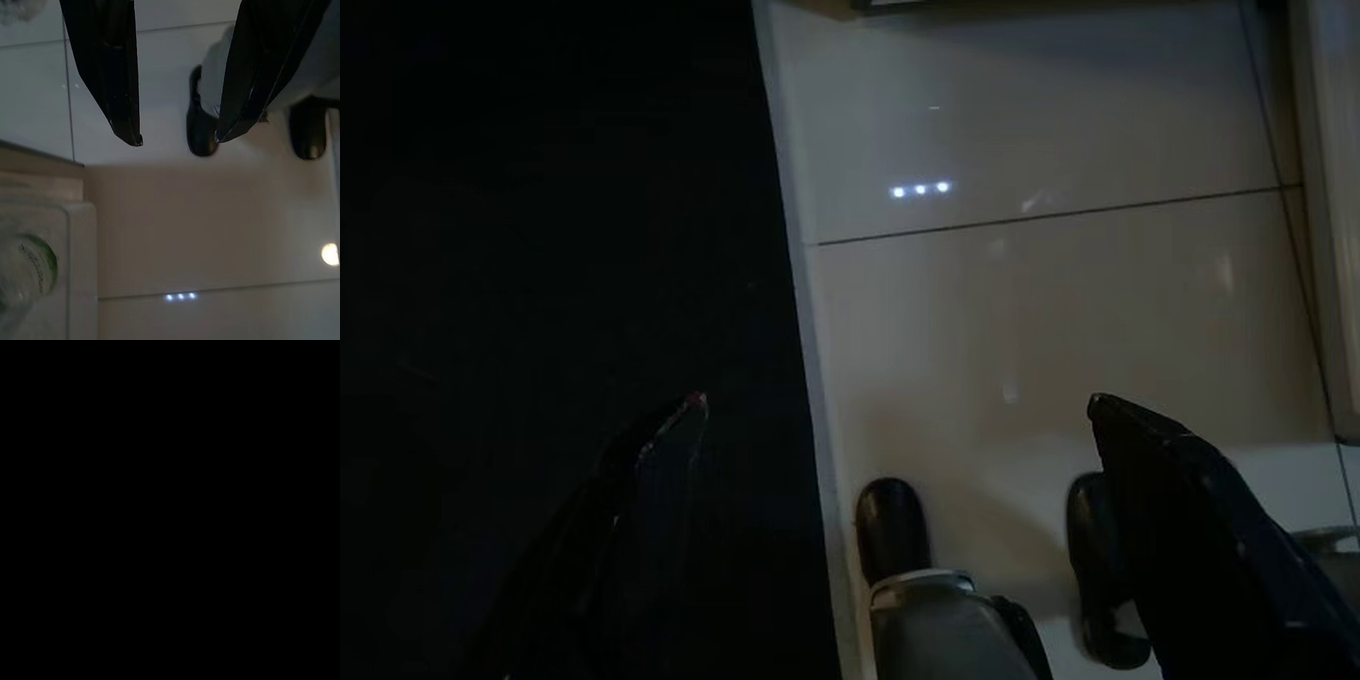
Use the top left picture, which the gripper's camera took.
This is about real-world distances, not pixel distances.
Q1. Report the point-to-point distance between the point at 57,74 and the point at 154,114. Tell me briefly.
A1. 23.4 centimeters or so.

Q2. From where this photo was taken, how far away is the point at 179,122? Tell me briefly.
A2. Maybe 63.8 centimeters.

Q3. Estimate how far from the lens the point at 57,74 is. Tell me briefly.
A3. Somewhere near 62.9 centimeters.

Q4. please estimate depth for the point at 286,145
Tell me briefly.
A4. I'd say 63.8 centimeters.

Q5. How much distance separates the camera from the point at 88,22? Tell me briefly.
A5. Roughly 6.4 centimeters.

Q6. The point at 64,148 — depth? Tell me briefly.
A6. Roughly 62.3 centimeters.

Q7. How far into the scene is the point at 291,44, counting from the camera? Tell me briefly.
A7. It's 6.8 centimeters away.

